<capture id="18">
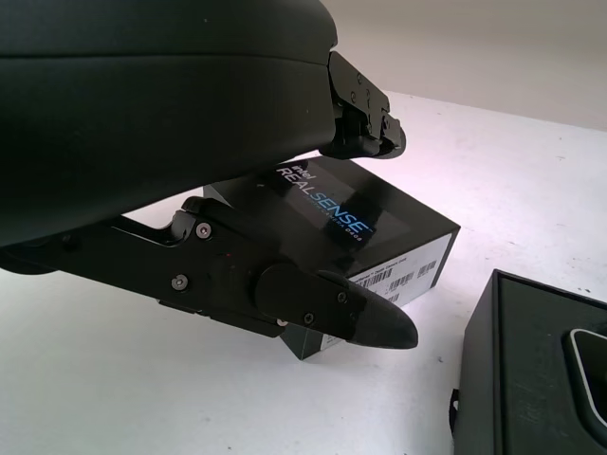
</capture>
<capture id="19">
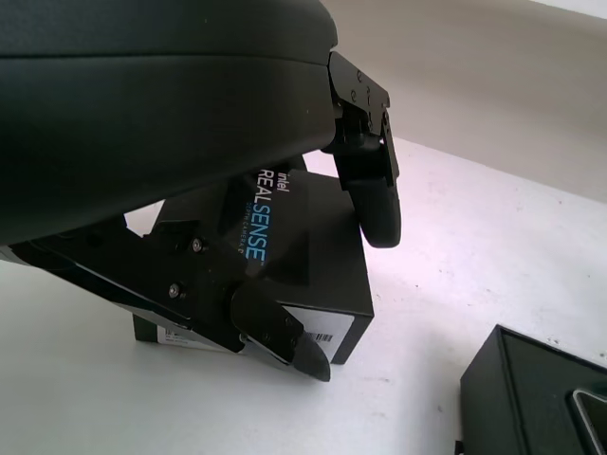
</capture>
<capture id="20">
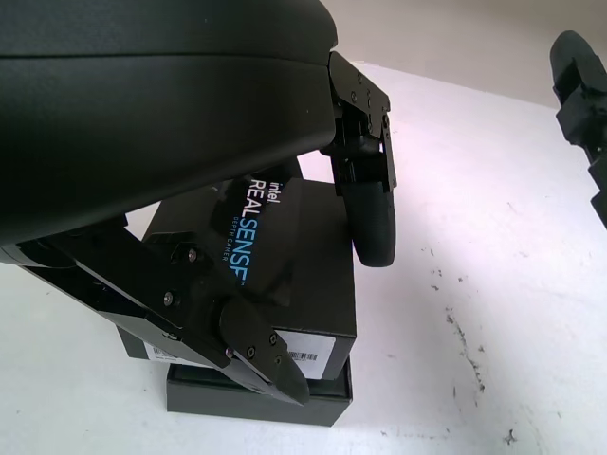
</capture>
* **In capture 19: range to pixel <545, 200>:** 14.3 inches
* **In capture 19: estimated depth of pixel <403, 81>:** 16.7 inches
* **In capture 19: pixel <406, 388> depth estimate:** 5.8 inches
